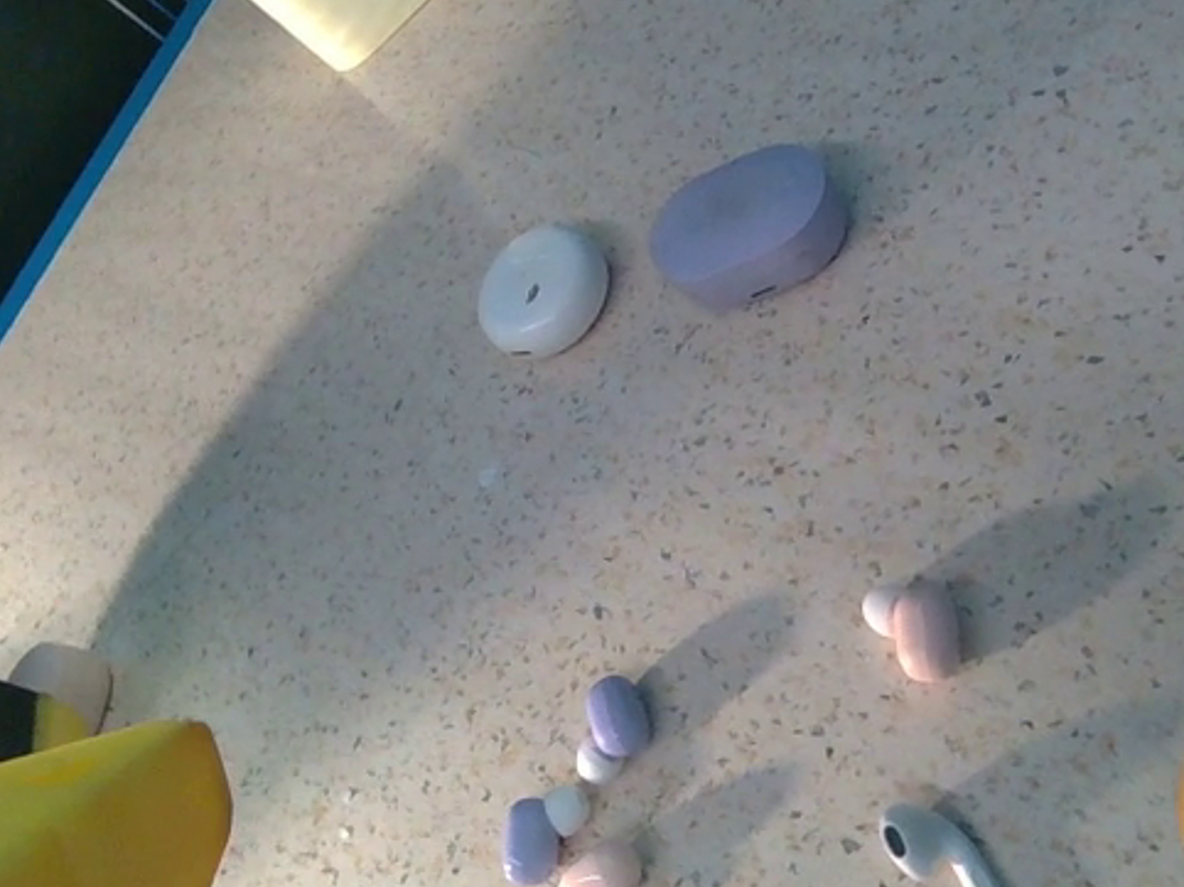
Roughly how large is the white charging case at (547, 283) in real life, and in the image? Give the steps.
True size ≈ 4.7 cm
Edge pixels: (513, 352), (574, 229)
Size in pixels = √((574 − 513)² + (352 − 229)²) = 137 px
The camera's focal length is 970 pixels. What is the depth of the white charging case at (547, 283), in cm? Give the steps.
Depth = focal length × true size ÷ size in pixels = 970 × 4.7 ÷ 137 = 33.3 cm
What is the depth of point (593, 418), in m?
0.314
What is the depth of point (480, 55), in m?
0.445
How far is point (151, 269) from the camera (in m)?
0.530
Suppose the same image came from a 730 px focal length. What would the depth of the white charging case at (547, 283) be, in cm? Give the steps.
Depth = focal length × true size ÷ size in pixels = 730 × 4.7 ÷ 137 = 25.0 cm
